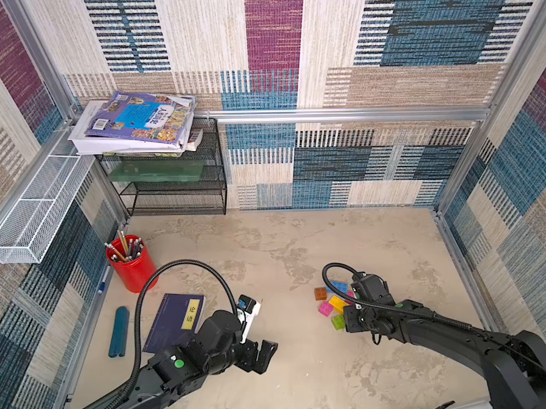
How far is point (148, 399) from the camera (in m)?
0.508
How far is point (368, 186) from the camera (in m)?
1.211
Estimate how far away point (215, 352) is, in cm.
59.9
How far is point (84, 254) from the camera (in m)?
1.022
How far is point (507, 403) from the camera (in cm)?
44.9
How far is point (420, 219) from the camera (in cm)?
121.9
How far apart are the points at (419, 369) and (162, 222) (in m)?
0.943
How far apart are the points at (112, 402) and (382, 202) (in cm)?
109.2
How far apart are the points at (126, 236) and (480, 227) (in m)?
1.088
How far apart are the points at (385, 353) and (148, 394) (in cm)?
63.7
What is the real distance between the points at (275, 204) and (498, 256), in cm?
73.1
